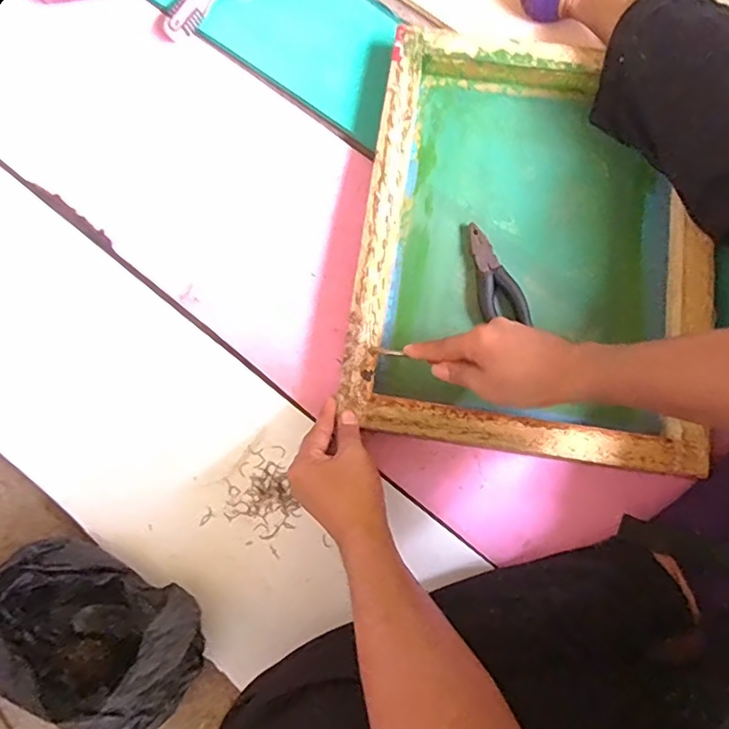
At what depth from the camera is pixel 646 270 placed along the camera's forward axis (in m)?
0.587

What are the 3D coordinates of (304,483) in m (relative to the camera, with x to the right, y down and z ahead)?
(-0.052, 0.106, 0.502)

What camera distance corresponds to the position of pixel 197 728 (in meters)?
0.548

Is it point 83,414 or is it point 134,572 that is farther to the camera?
point 83,414

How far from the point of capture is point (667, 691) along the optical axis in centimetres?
42.2

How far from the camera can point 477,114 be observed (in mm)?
651

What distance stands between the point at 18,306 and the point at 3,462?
0.172 m

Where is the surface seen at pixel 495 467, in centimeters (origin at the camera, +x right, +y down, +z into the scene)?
(13.8, 10.8, 57.5)

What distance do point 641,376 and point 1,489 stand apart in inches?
24.72

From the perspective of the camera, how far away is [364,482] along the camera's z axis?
489 mm

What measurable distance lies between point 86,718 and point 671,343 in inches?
21.06

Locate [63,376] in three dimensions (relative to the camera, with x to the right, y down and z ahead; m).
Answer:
(-0.326, 0.013, 0.628)

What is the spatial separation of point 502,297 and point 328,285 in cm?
19.3

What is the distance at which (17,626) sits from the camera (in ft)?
1.655

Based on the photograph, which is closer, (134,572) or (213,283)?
(134,572)

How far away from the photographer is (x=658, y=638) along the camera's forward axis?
451 mm

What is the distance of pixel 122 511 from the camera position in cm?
58.3

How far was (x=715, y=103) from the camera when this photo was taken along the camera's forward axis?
0.526 meters

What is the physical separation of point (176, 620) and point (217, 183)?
1.543 ft

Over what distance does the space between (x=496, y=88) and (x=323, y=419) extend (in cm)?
44.6

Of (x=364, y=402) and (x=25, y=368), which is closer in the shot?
(x=364, y=402)
